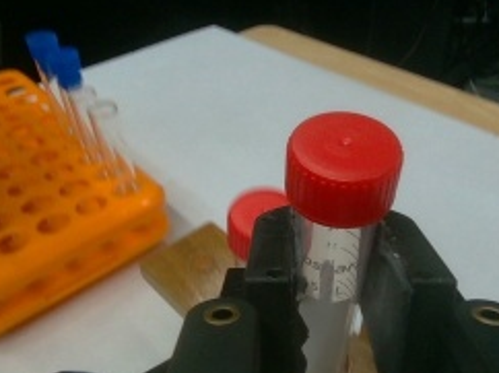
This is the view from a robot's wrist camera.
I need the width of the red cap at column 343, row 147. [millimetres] It's about 17 millimetres across.
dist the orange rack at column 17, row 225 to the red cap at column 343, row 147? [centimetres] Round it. approx 23 centimetres
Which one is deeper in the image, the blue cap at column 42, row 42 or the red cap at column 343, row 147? My answer is the blue cap.
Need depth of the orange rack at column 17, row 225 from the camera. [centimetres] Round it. Maybe 24 centimetres.
